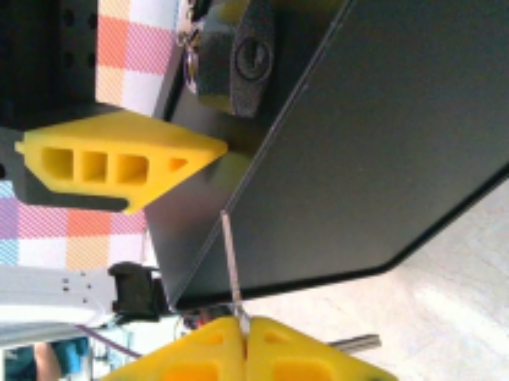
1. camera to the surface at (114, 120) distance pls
5.9 inches.
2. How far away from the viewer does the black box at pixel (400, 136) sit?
5.6 inches.
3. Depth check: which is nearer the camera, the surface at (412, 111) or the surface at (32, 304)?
The surface at (412, 111).
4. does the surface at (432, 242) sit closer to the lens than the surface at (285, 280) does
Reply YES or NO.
NO.
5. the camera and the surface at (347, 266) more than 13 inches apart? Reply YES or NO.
NO.
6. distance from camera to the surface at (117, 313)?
18.8 inches.
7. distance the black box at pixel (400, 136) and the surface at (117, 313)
17.4 inches.
